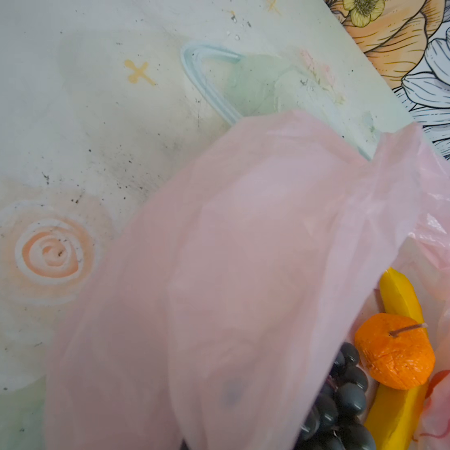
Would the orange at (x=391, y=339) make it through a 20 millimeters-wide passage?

No

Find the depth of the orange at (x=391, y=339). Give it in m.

About 0.215 meters

